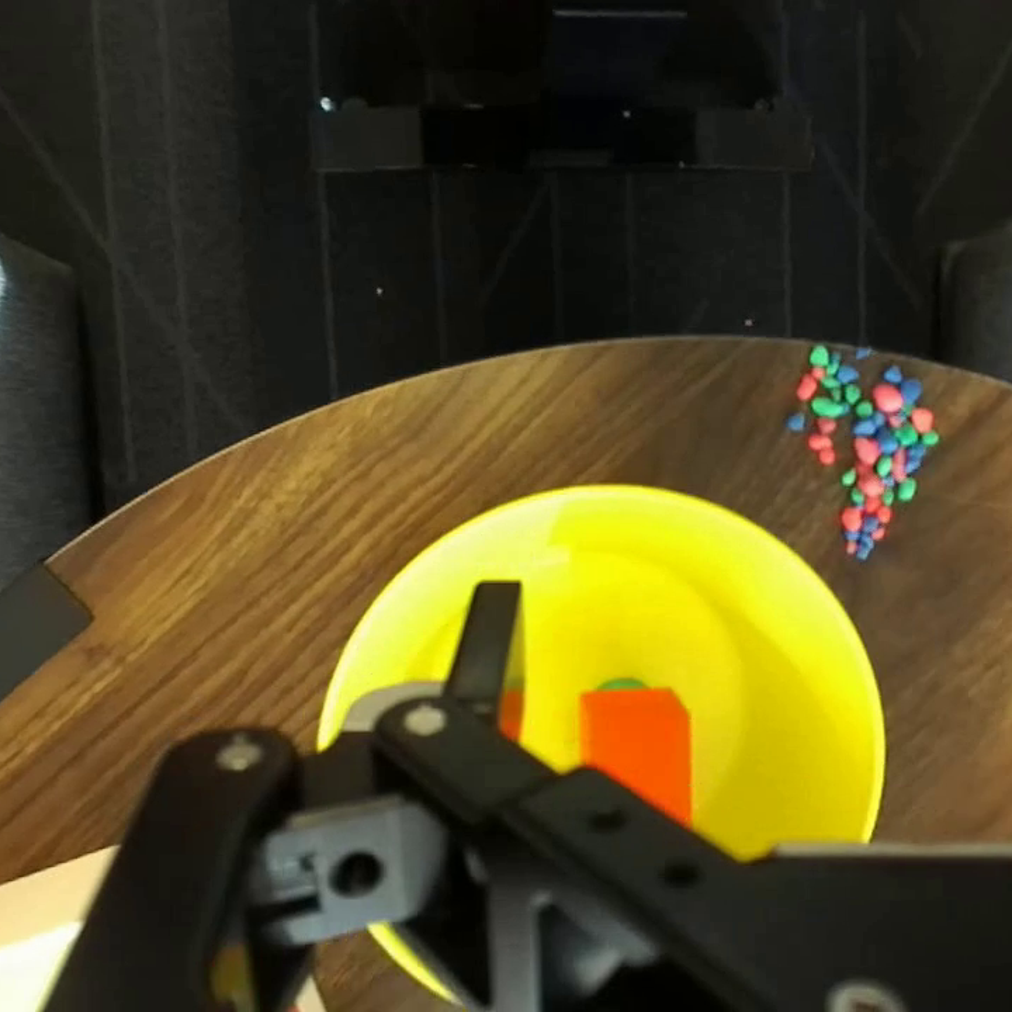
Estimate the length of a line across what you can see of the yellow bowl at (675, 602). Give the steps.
True span ~ 16.0 cm
Opposite edges: (383, 590), (882, 721)
Span in pixels = sqrt((882 - 383)**2 + (721 - 590)**2) = 516 px
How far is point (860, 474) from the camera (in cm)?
38.5
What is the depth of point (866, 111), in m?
1.368
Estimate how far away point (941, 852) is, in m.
0.098
